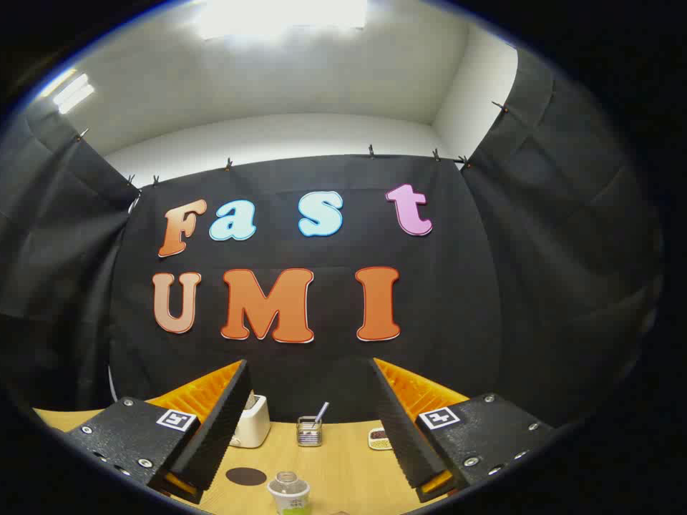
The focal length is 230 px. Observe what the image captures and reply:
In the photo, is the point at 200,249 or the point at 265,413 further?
the point at 200,249

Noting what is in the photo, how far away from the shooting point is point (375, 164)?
97.3 cm

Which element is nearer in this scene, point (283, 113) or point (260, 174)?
point (260, 174)

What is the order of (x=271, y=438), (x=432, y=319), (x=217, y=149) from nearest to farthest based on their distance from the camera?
(x=271, y=438), (x=432, y=319), (x=217, y=149)

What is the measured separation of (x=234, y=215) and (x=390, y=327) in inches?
30.16

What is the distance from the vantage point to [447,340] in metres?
0.72

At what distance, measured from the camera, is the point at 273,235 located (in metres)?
0.83

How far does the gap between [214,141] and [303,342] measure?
68.23 inches

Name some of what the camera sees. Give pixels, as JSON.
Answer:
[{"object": "wooden table", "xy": [340, 466]}]

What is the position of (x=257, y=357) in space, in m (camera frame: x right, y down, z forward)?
(-0.274, 0.381, 0.674)

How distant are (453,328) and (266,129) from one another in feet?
6.07

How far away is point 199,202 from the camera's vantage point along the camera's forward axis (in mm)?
896

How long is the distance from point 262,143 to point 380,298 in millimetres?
1432

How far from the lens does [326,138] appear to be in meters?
1.50

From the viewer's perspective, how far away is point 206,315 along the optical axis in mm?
717

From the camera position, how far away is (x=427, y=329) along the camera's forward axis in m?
0.73

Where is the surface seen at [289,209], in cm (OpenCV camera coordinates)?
(-20.4, -21.3, 87.3)

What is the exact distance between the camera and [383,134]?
1.60 m
